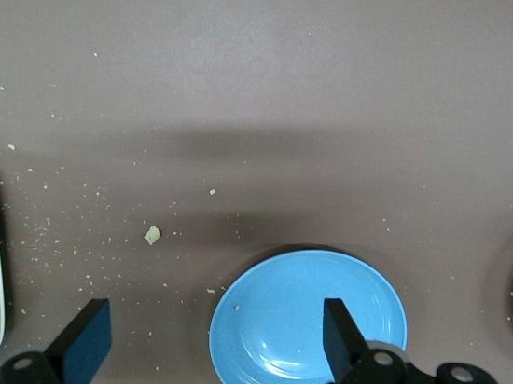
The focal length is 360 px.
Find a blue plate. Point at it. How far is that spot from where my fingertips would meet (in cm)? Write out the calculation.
Where the fingertips would meet: pixel (218, 306), depth ≈ 16.4 cm
Blue plate: pixel (266, 340), depth ≈ 38.1 cm
Forward = object depth − fingertip depth = 38.1 − 16.4 = 21.7 cm
Right of the fingertips ≈ 3.7 cm
Down from the fingertips ≈ 11.9 cm
Distance = √(forward² + right² + down²) = √(21.7² + 3.7² + 11.9²) = 25.0 cm
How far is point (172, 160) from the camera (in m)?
0.345
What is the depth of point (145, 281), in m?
0.371
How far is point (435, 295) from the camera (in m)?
0.378
